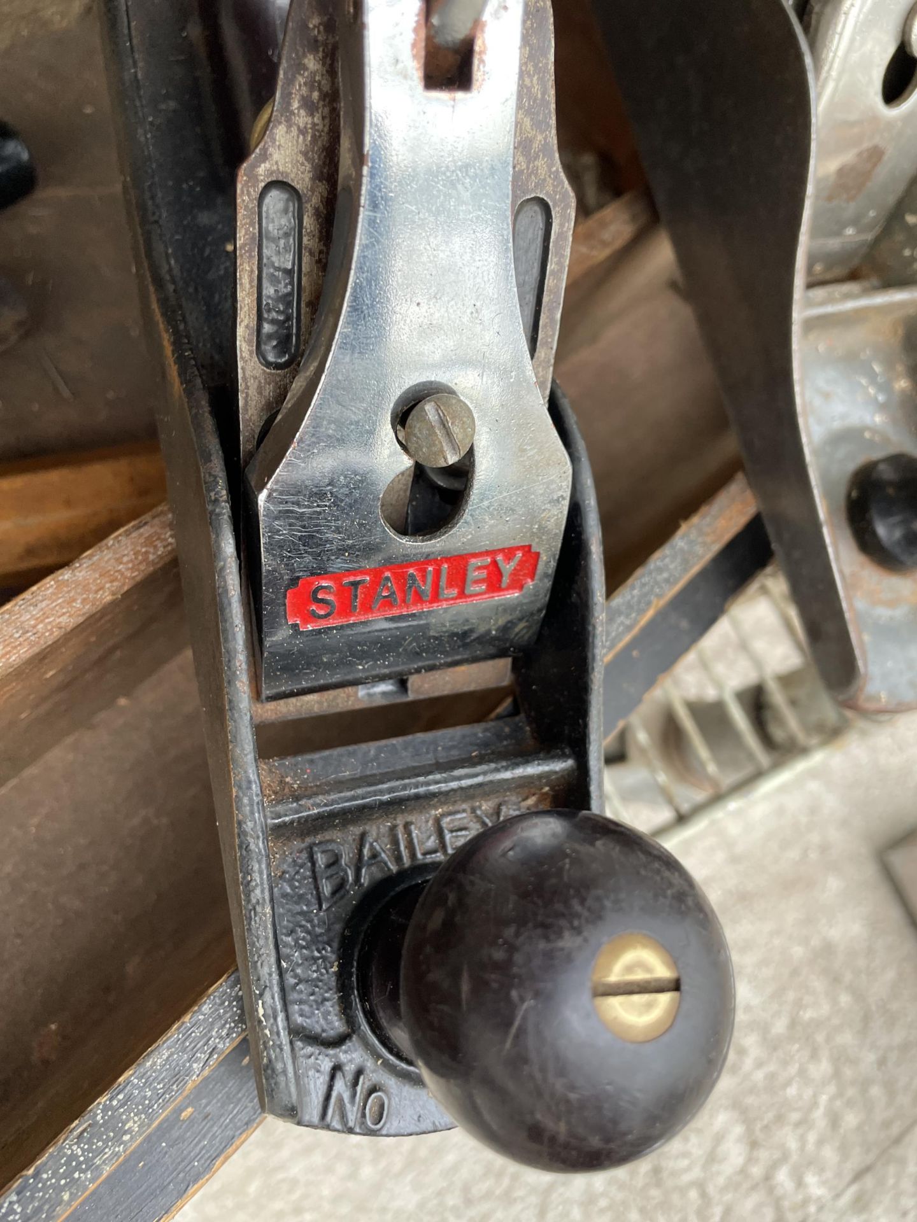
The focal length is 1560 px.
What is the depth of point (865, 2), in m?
0.295
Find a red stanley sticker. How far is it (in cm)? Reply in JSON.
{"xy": [409, 588], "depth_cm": 25.3}
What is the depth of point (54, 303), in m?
0.322
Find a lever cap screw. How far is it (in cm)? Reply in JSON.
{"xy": [438, 430], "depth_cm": 23.2}
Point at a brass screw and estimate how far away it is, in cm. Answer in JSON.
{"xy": [636, 988], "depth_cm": 20.3}
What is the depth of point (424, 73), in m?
0.220
